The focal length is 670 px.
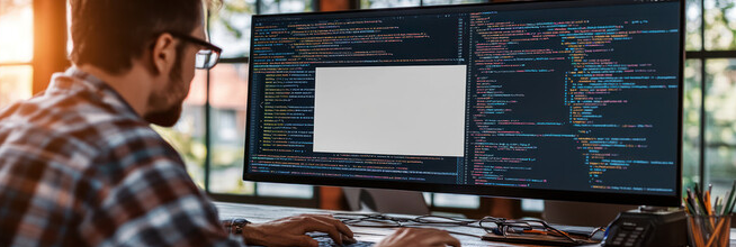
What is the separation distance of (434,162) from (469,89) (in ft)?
0.51

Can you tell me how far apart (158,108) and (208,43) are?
0.50ft

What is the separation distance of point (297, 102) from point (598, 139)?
60 cm

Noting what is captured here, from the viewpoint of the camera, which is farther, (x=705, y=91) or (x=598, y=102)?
(x=705, y=91)

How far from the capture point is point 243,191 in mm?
3973

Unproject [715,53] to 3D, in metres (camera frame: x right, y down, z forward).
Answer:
(1.60, -0.33, 3.11)

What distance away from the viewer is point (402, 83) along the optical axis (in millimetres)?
1322

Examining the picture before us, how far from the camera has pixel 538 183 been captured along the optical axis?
1.21m

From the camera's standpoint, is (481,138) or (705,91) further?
(705,91)

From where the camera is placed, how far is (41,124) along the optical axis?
77 centimetres

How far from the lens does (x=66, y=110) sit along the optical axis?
31.1 inches

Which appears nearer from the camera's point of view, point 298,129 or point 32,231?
point 32,231

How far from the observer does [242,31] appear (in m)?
3.96

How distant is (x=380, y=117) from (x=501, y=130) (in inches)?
9.7

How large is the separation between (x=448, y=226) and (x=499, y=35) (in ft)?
1.47

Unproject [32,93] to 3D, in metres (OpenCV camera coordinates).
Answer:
(-2.15, -0.19, 4.25)

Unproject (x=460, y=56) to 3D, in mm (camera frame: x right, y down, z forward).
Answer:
(176, -127, 1274)

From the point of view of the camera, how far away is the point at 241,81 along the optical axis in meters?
3.96

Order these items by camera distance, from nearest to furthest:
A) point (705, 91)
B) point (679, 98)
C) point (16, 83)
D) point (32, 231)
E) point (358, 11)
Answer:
point (32, 231) < point (679, 98) < point (358, 11) < point (705, 91) < point (16, 83)

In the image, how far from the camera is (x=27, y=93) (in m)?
4.33

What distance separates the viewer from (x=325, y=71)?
1.39 meters

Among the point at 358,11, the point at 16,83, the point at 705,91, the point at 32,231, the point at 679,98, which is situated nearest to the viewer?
the point at 32,231

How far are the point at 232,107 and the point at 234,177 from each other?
1.43 ft
